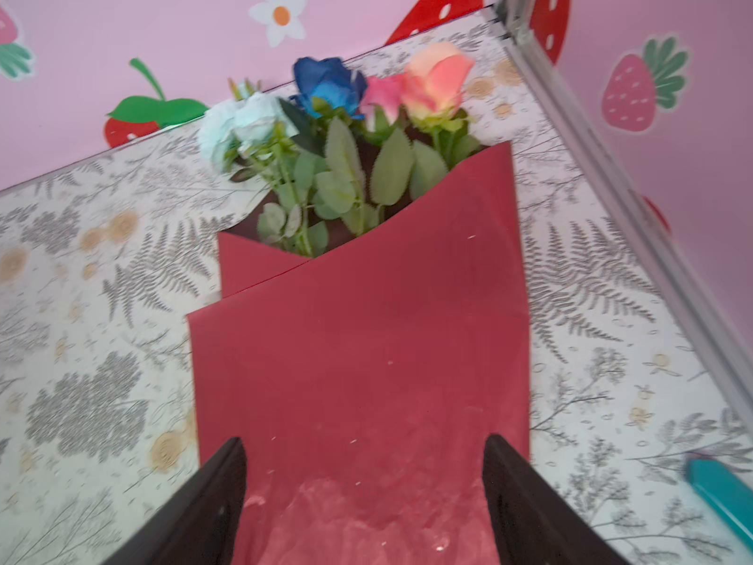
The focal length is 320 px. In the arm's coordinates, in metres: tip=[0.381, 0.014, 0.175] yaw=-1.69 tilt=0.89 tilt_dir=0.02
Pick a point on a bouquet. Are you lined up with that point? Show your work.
Bouquet: at (349, 149)
Where the gripper would land, going straight down: (395, 437)
Error right in the picture ≈ -0.029 m
Error up in the picture ≈ 0.219 m
Picture right, in the arm's axes = (cos(yaw), sin(yaw)) = (cos(-1.69), sin(-1.69)) = (-0.119, -0.993)
Picture up, in the arm's axes = (-sin(yaw), cos(yaw)) = (0.993, -0.119)
Move = error right × picture right + error up × picture up = -0.029 × (-0.119, -0.993) + 0.219 × (0.993, -0.119) = (0.221, 0.003) m
Target = tip + move = (0.381, 0.014) + (0.221, 0.003) = (0.602, 0.017) m
Distance to move = √(0.221² + 0.003²) = 0.221 m
Lined up (within 0.02 m)? 0.221 ≥ 0.02, so no
